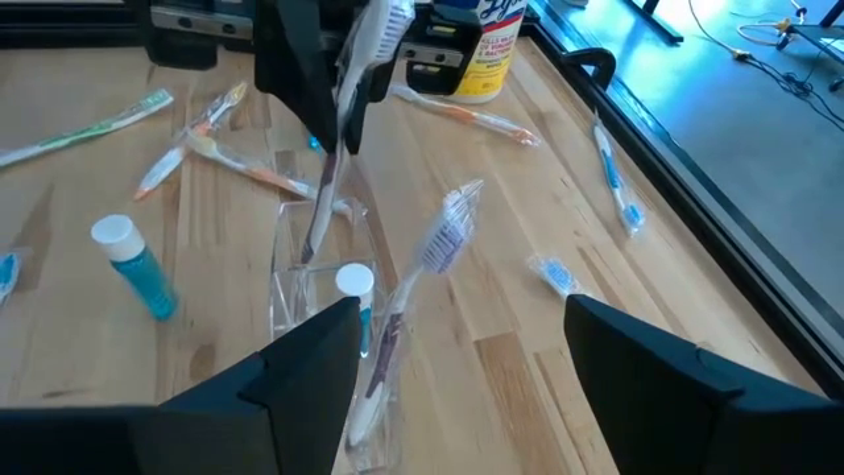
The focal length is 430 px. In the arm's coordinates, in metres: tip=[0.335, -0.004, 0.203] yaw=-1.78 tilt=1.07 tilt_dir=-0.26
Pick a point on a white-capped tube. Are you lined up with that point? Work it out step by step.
White-capped tube: pixel (354, 280)
Where the gripper would land, going straight down: below the image
Gap right in the image ≈ -0.046 m
Gap up in the image ≈ 0.087 m
Image right, in the arm's axes = (cos(yaw), sin(yaw)) = (cos(-1.78), sin(-1.78)) = (-0.208, -0.978)
Image up, in the arm's axes = (-sin(yaw), cos(yaw)) = (0.978, -0.208)
Move = gap right * image right + gap up * image up = -0.046 * (-0.208, -0.978) + 0.087 * (0.978, -0.208) = (0.095, 0.027) m
Goal = tip + move = (0.335, -0.004) + (0.095, 0.027) = (0.430, 0.023) m
Distance to move = sqrt(0.095^2 + 0.027^2) = 0.099 m
Lined up (within 0.02 m)? 0.099 >= 0.02, so no
